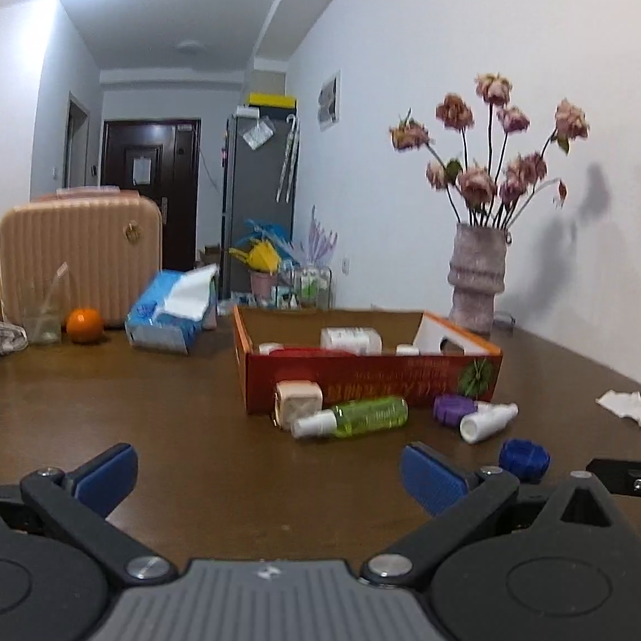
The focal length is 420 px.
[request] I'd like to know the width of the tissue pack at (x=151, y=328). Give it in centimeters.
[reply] About 13.1 cm across.
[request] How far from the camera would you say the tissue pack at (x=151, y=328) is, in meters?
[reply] It's 0.595 m away.
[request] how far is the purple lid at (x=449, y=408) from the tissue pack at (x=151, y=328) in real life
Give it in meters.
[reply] Roughly 0.421 m.
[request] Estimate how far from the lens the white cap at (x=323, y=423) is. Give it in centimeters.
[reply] The camera is 38.7 cm from the white cap at (x=323, y=423).
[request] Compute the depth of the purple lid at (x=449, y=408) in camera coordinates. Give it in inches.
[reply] Estimated at 16.7 in.
